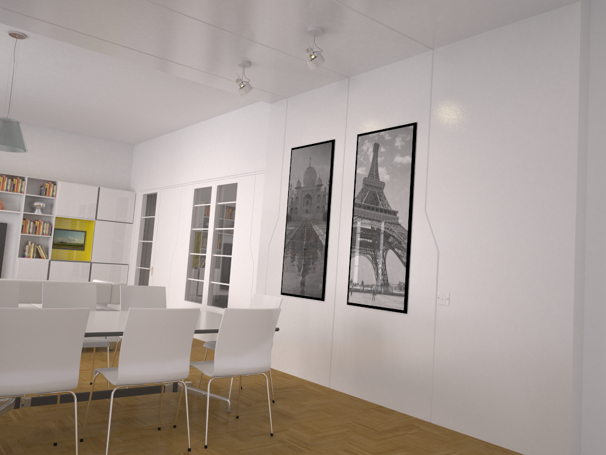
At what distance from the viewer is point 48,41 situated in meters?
5.78

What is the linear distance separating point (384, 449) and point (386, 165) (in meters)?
2.60

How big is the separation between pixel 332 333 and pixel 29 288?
3488mm

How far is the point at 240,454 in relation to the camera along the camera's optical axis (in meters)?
3.42

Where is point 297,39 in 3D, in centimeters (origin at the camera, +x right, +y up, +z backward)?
(-5, 164, -487)

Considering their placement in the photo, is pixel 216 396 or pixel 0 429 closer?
pixel 0 429

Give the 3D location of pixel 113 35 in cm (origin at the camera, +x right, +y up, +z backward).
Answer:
(-184, 175, -508)

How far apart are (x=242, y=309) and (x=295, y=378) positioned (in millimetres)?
2468

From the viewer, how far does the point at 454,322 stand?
4377mm

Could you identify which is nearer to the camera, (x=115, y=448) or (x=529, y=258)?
(x=115, y=448)

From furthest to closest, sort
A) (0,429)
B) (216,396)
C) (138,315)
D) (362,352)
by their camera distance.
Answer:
(362,352), (216,396), (0,429), (138,315)

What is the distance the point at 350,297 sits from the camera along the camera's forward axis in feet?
17.5

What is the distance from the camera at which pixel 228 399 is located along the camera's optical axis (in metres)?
4.44

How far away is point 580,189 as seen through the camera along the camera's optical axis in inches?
148

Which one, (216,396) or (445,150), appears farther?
(445,150)

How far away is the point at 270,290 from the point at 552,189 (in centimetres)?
360

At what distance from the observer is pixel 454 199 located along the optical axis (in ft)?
14.8

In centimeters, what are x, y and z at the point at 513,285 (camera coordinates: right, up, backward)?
(161, -53, -401)

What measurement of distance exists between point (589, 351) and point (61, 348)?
346 cm

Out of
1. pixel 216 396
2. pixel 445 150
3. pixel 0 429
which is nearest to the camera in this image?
pixel 0 429

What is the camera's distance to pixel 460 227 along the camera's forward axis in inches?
175

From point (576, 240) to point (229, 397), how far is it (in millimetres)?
2985

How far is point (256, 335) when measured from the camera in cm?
375
